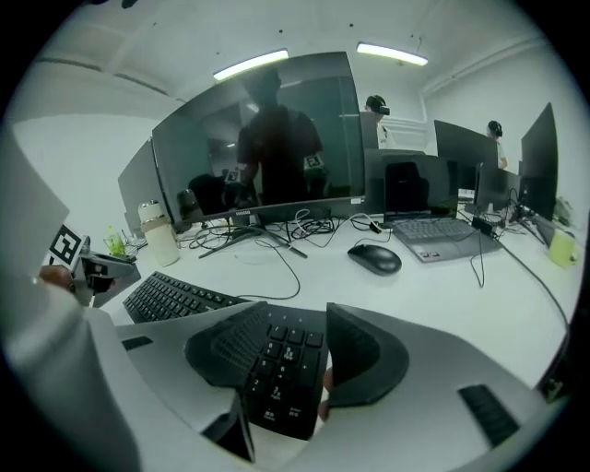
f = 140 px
Operator: Point column 319, row 348 and point column 234, row 150: distance in m?
Robot: 0.413 metres.
Operator: Pick the nearer of the mouse at column 374, row 258 and point column 217, row 230.
Robot: The mouse at column 374, row 258.
Operator: Compare the depth of point column 319, row 348 and point column 265, row 153. Which is farther?
Robot: Point column 265, row 153.
Operator: Based on this photo, what's the distance between point column 265, row 153 and the mouse at column 374, row 258 in m?
Robot: 0.324 metres.
Operator: Can you see whether point column 416, row 253 or point column 234, row 150 is farther from the camera?
Robot: Point column 234, row 150.
Operator: what depth is point column 310, row 349 at
(in m)
Robot: 0.108 metres.
Operator: Depth estimate for point column 182, row 215, please. (in m)
Robot: 0.403 metres.
